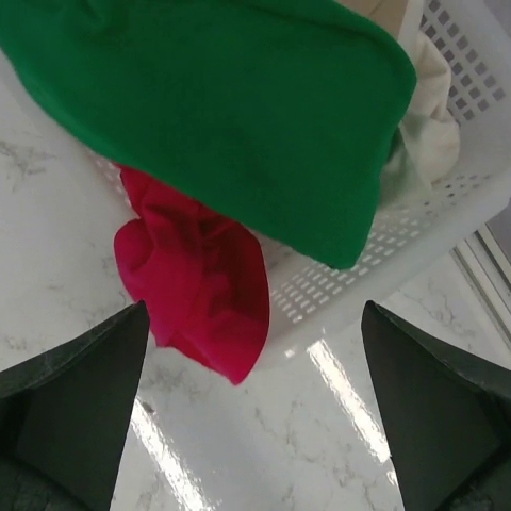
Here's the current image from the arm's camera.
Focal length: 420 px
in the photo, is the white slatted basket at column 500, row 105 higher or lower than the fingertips Higher.
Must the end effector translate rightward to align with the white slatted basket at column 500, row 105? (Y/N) Y.
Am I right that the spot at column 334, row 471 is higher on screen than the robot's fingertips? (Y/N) N.
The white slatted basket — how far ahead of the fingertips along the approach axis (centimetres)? Roughly 17.1 centimeters.
